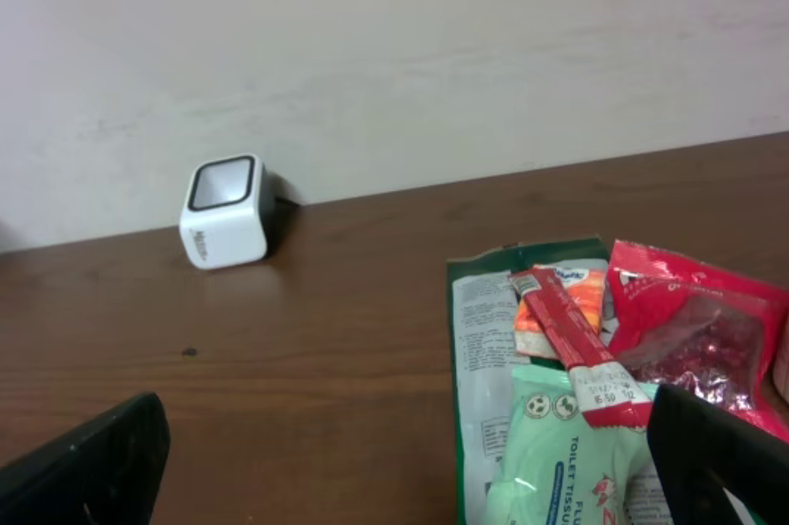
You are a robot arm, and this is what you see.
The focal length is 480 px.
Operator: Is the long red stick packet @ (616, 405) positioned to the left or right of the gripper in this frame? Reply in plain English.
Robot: To line up with the long red stick packet @ (616, 405), the gripper must shift right.
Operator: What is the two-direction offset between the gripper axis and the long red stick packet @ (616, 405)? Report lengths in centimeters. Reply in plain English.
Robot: The in-plane displacement from the gripper axis to the long red stick packet @ (616, 405) amounts to 9.6 centimeters right and 7.7 centimeters down.
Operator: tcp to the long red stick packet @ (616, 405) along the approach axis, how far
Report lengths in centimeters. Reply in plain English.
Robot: In the pointing direction, the distance still to close between the jaws and the long red stick packet @ (616, 405) is 9.5 centimeters.
